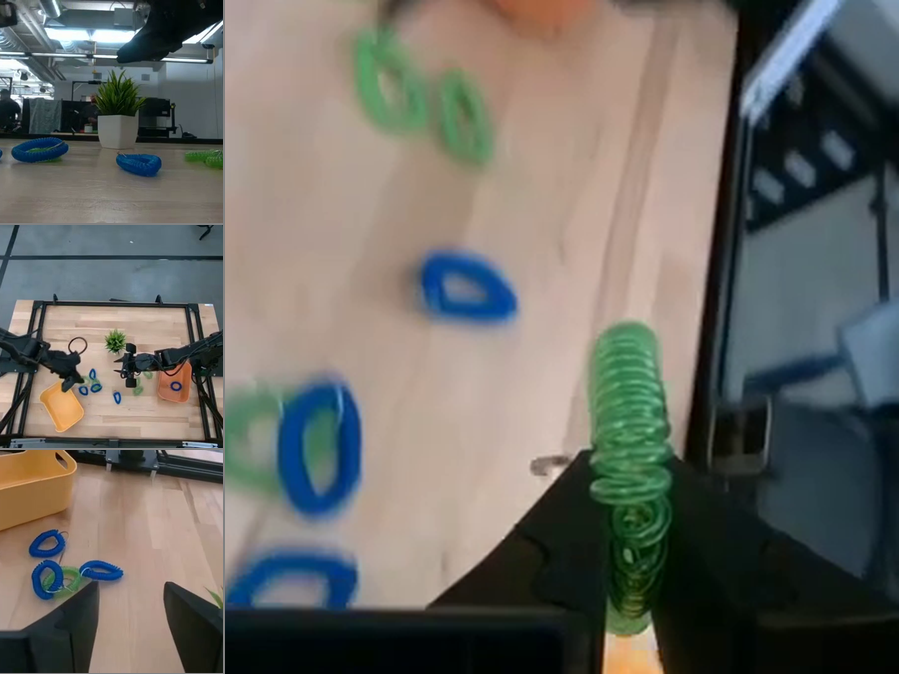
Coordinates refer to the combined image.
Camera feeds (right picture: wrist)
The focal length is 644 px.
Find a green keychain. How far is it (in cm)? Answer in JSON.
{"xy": [630, 427], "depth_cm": 9.3}
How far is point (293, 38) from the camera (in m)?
0.326
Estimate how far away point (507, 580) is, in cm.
6.2
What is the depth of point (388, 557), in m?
0.291
